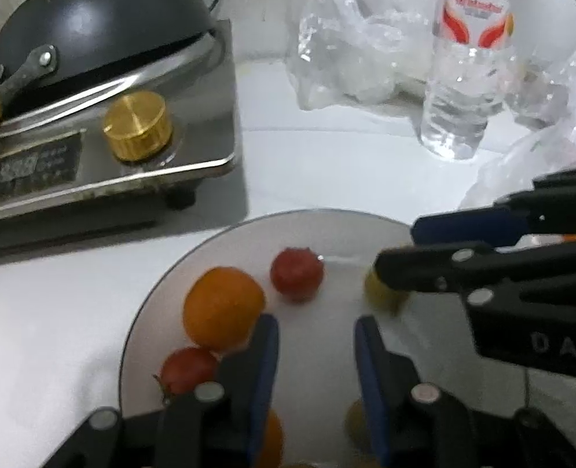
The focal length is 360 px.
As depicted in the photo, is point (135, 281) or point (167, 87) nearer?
point (135, 281)

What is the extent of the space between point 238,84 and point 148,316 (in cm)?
39.0

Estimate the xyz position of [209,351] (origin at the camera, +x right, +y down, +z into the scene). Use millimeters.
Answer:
(-35, 51, 146)

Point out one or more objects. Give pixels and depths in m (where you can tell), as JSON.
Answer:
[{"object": "tomato", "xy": [296, 274], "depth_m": 0.172}, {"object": "induction cooker", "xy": [95, 170], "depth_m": 0.185}, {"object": "white plate", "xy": [315, 228], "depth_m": 0.197}, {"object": "water bottle", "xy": [469, 37]}, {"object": "upturned black wok", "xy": [102, 19], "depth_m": 0.249}]

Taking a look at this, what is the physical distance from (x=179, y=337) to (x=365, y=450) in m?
0.097

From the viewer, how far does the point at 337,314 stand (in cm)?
17.9

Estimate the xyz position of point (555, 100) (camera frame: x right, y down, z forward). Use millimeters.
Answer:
(294, -151, 292)

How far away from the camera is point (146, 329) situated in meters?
0.150

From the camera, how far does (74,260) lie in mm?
225

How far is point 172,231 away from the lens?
0.792 ft

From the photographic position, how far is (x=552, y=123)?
0.322 m

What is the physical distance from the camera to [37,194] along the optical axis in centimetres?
17.8

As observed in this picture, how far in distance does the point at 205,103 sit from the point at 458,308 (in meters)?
0.194

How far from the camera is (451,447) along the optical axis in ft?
0.180

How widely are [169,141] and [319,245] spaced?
0.105 metres

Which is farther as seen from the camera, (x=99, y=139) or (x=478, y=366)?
(x=99, y=139)

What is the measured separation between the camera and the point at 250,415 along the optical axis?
0.075 meters

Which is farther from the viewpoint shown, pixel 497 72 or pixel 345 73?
pixel 345 73
